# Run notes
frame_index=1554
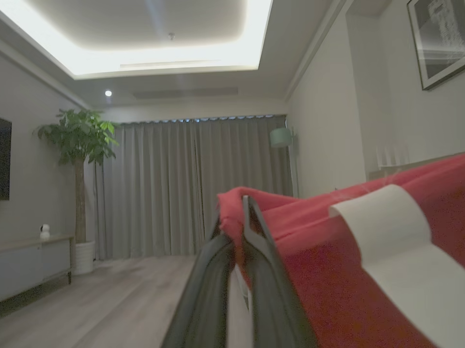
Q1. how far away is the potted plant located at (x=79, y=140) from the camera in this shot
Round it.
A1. About 2.7 metres from the camera.

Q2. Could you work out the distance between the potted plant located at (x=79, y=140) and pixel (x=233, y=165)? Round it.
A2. Roughly 2.0 metres.

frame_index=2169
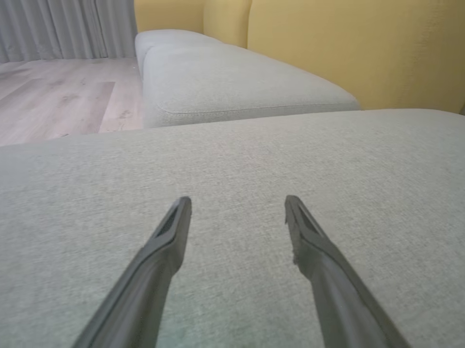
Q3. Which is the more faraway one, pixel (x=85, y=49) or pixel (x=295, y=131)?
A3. The farther one is pixel (x=85, y=49).

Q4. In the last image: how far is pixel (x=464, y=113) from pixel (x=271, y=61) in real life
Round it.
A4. Around 0.6 metres, point to point.

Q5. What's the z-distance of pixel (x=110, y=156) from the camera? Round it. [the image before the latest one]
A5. Estimated at 2.9 metres.

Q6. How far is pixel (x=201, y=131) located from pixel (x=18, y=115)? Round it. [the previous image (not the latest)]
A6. Looks like 2.1 metres.

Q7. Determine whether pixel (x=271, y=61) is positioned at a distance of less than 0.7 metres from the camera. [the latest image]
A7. No.

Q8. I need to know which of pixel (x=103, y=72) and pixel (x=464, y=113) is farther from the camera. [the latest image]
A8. Farther: pixel (x=103, y=72)

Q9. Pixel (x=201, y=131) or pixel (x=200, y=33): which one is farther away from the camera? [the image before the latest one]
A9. The more distant is pixel (x=201, y=131).

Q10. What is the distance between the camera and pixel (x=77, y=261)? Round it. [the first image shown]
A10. It's 2.5 metres away.

